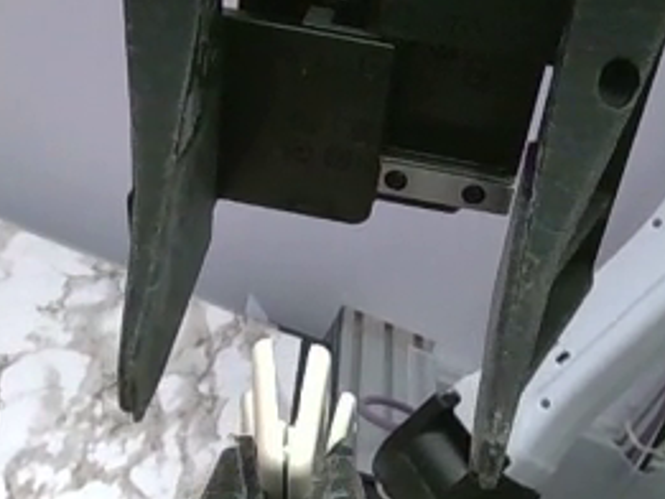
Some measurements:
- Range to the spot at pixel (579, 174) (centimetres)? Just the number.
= 19.5
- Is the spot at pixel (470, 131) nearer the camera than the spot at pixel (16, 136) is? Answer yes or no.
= yes
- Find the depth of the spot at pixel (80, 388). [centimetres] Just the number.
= 67.7
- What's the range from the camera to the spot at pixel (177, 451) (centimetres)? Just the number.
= 66.3
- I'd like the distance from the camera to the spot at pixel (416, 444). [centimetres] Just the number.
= 56.2
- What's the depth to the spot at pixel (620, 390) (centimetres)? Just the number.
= 53.9
